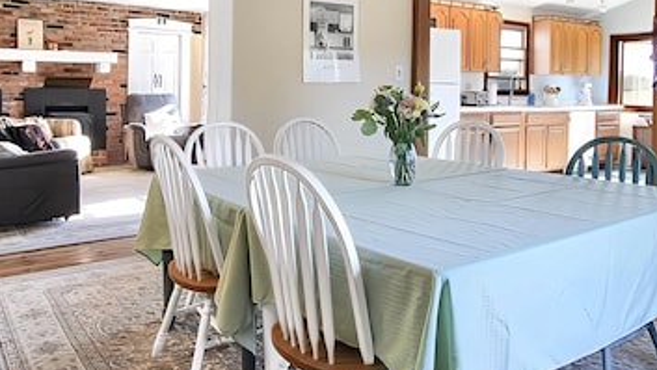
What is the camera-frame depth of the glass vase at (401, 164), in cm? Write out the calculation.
Edge pixels: (403, 143), (403, 186)
Physical size parallel to the image plane: about 16.9 cm
Size in the image = 186 - 143 = 43 px
Focal length: about 590 px
Depth = focal length * physical size / size in the image = 590 * 16.9 / 43 = 231.9 cm
